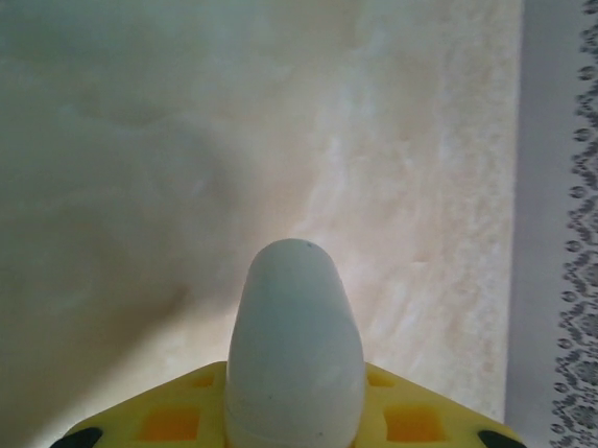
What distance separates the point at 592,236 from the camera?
Estimated at 43.9 cm.
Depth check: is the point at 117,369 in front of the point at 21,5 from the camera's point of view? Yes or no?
no
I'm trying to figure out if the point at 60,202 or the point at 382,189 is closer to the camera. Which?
It looks like the point at 60,202 is nearer.
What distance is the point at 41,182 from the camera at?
Maybe 8.0 cm.
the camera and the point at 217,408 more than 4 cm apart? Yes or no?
yes
